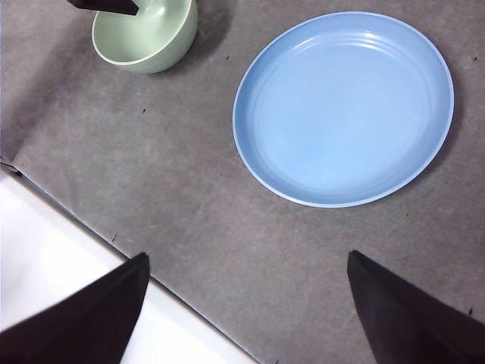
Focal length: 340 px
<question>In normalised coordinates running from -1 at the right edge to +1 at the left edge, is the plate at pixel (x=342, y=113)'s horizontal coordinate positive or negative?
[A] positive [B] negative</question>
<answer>B</answer>
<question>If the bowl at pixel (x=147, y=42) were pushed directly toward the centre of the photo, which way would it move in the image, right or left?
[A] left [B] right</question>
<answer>B</answer>
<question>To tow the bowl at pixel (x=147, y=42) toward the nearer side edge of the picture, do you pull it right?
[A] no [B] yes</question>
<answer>A</answer>
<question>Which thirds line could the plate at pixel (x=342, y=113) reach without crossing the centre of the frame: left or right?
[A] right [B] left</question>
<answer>A</answer>
